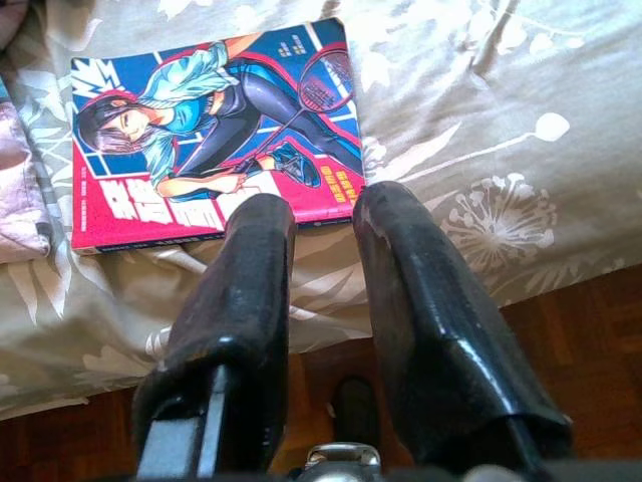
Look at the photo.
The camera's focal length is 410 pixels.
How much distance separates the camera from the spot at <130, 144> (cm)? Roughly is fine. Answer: ~27 cm
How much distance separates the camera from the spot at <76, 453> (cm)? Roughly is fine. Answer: ~83 cm
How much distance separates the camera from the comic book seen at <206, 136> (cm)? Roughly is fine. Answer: ~27 cm
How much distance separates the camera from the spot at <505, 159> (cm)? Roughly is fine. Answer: ~27 cm
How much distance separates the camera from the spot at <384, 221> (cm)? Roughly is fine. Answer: ~8 cm
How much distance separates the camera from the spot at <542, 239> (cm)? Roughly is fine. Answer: ~28 cm
